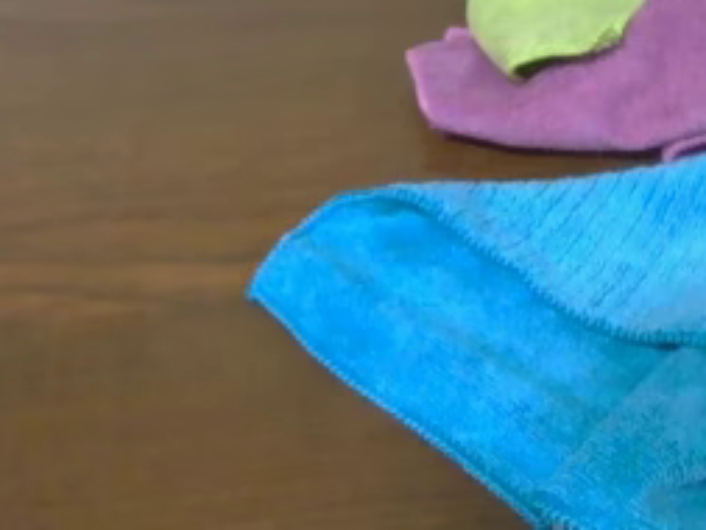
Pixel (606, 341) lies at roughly 28.6 cm from the camera.
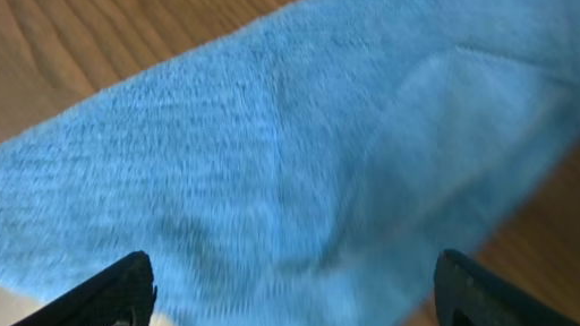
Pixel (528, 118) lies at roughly 18.7 cm from the camera.
